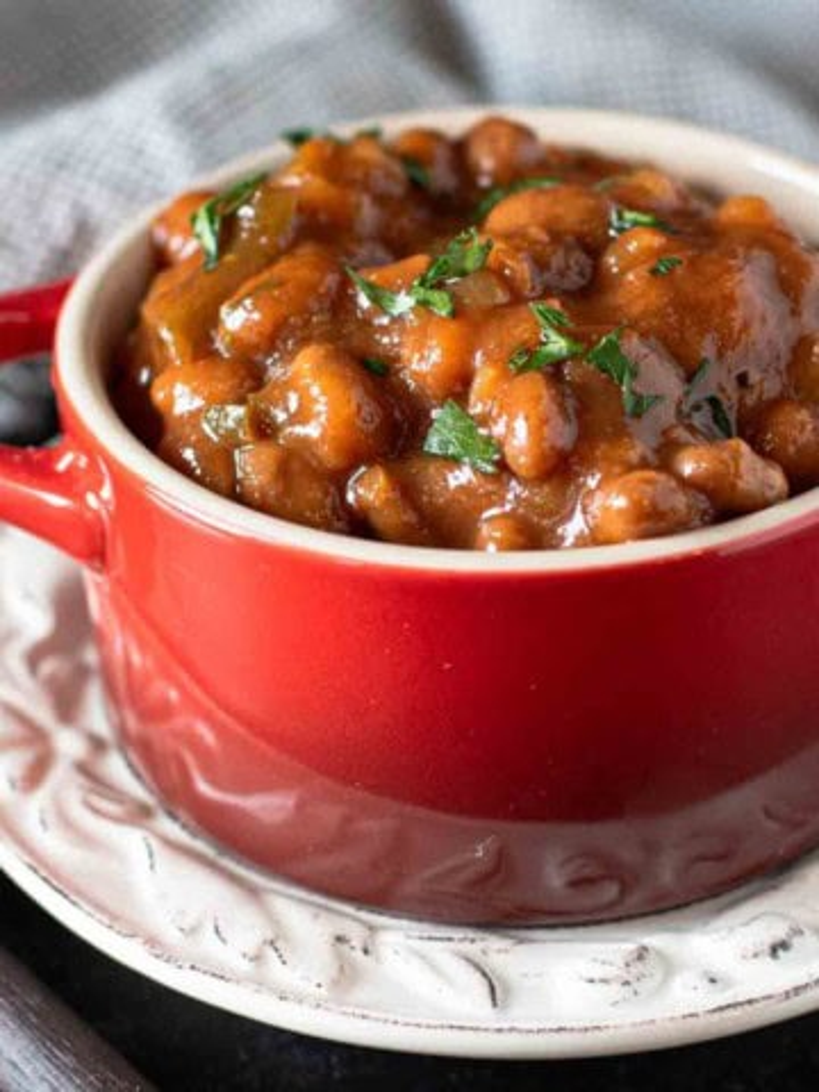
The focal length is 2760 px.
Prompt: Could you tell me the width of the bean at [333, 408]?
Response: 0.013 m.

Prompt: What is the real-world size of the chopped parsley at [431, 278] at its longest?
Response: 0.016 m.

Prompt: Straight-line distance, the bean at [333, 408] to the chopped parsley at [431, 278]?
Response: 0.024 m.

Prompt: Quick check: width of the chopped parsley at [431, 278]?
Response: 0.007 m.

